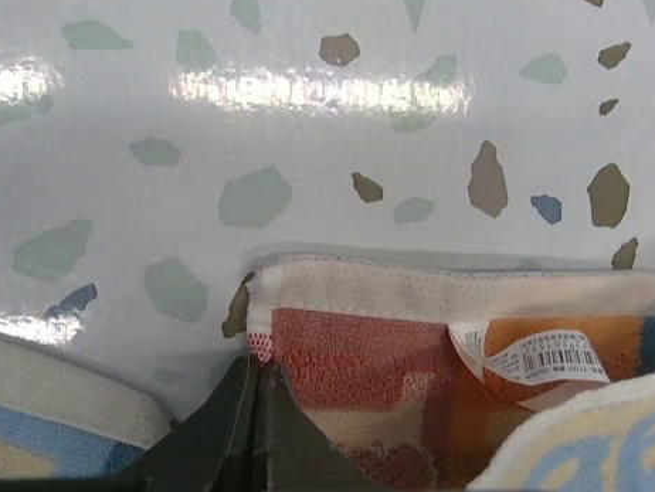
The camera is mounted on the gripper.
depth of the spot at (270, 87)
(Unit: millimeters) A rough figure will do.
138

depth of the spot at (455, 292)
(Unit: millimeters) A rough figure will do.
154

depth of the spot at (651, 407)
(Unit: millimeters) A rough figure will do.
152

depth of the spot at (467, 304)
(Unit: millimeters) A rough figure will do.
156

